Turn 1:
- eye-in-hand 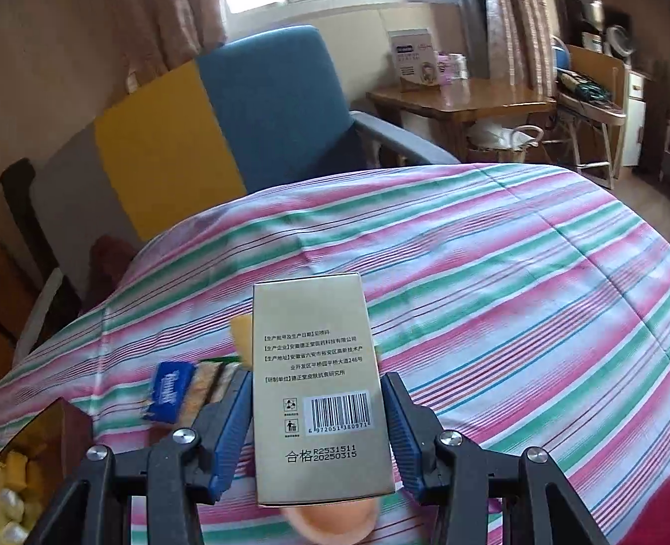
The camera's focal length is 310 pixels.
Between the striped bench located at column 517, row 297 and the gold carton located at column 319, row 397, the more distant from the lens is the striped bench.
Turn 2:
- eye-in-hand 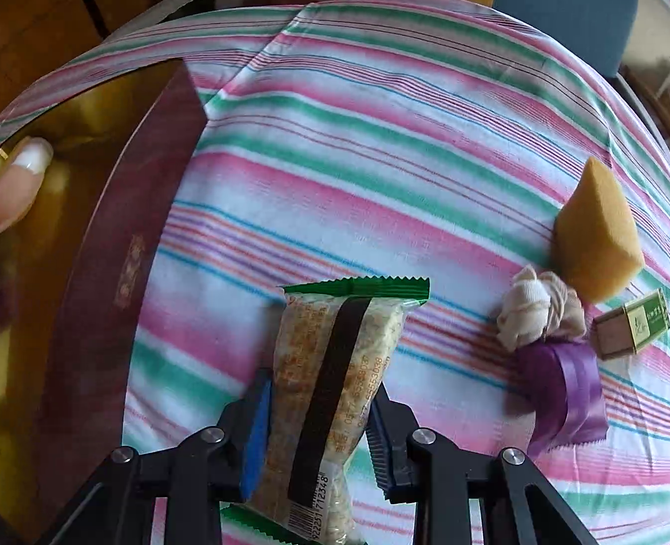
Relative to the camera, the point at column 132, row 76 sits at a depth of 14.6 cm.
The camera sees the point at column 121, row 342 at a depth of 11.2 cm.
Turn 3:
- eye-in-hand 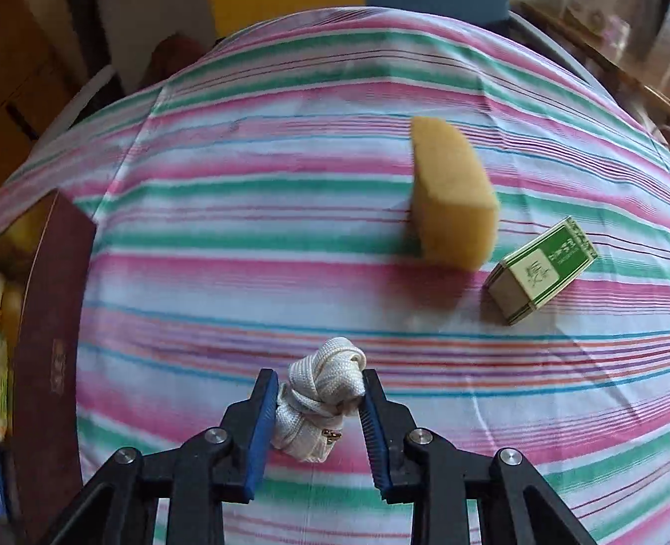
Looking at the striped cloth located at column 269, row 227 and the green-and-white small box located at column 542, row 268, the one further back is the striped cloth.
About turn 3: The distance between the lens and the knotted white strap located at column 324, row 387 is 10.7 cm.
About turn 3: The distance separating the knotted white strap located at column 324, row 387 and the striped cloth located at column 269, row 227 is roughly 10.8 cm.
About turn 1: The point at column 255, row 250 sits 39.4 cm from the camera.
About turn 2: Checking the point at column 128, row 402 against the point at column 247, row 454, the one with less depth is the point at column 247, row 454.
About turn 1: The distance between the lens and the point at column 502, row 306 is 27.8 cm.
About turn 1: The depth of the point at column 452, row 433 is 7.3 cm.
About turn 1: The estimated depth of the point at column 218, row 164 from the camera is 79.7 cm.
